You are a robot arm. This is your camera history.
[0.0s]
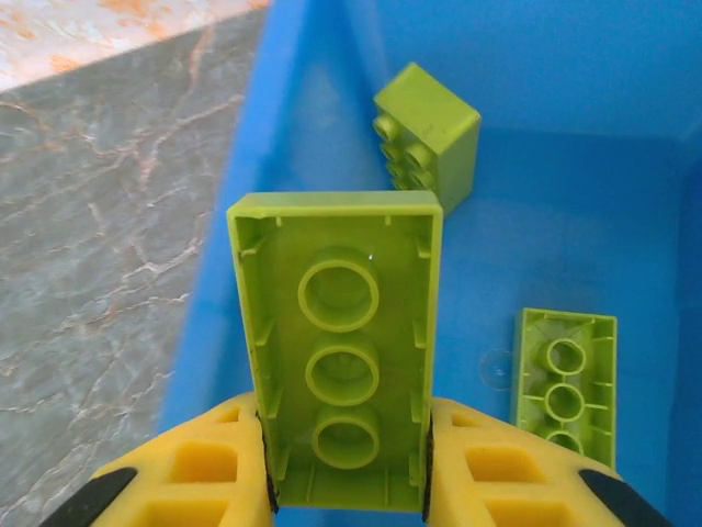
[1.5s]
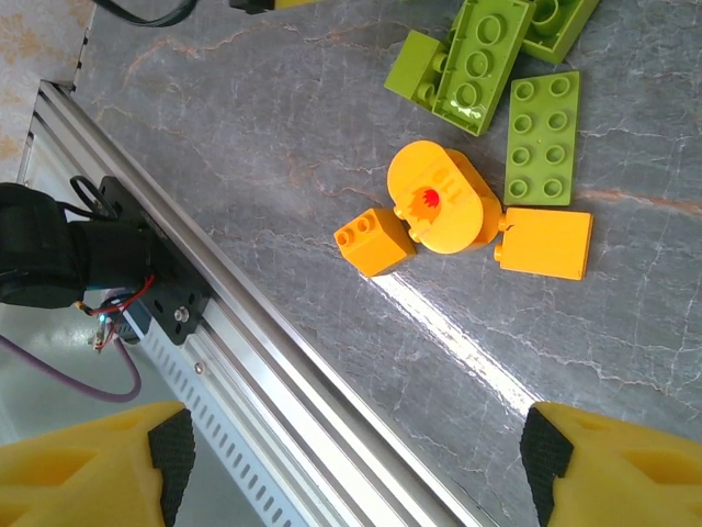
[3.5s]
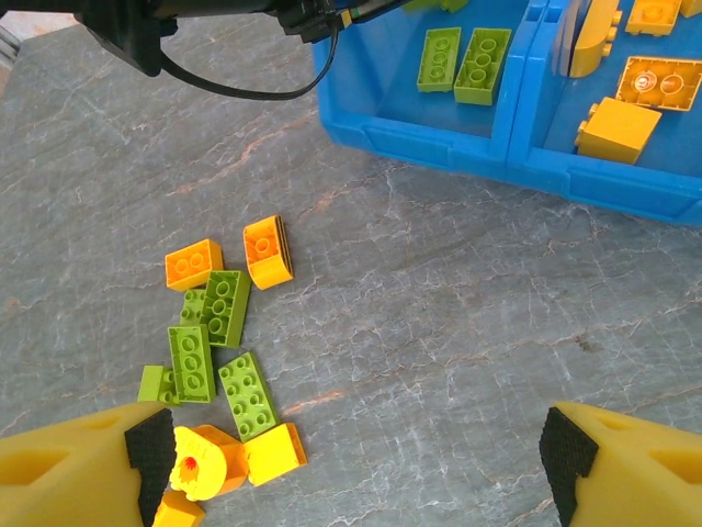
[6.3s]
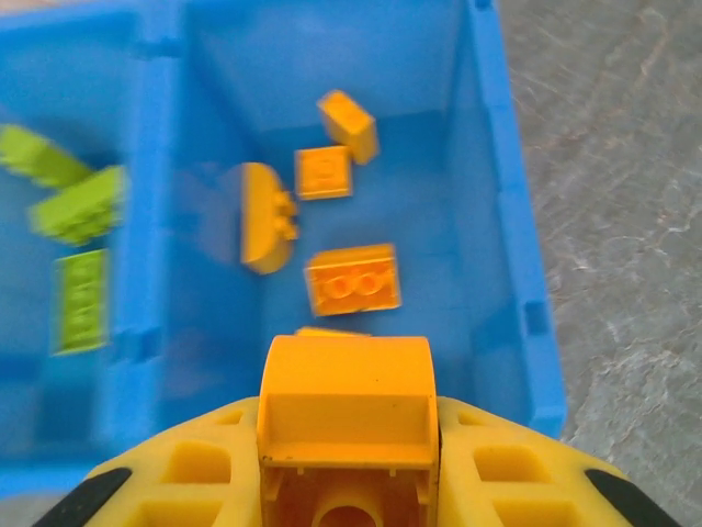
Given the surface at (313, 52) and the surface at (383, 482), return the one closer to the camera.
The surface at (383, 482)
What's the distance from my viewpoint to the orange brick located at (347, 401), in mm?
75 millimetres
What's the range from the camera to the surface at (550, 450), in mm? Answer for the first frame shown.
68 millimetres
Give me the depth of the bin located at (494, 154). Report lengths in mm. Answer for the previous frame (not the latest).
292 millimetres
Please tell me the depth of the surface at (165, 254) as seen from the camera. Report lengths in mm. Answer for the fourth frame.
170 millimetres
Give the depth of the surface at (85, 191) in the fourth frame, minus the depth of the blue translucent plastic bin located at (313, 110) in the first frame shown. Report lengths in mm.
153 millimetres
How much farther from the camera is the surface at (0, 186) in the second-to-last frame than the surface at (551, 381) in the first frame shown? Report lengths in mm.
405 millimetres
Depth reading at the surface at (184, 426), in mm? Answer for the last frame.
76 millimetres
